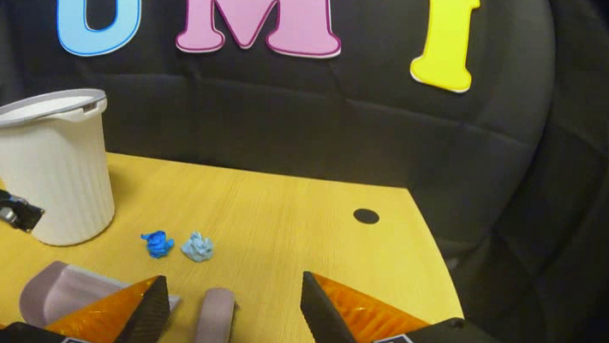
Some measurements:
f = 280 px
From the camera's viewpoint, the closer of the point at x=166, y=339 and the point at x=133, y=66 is the point at x=166, y=339.
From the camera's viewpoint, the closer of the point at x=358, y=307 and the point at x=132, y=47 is the point at x=358, y=307.
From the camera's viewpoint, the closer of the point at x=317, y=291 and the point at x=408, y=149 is the point at x=317, y=291.
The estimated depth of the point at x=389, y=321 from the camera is 95 mm.
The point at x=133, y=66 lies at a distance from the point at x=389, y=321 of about 667 mm.
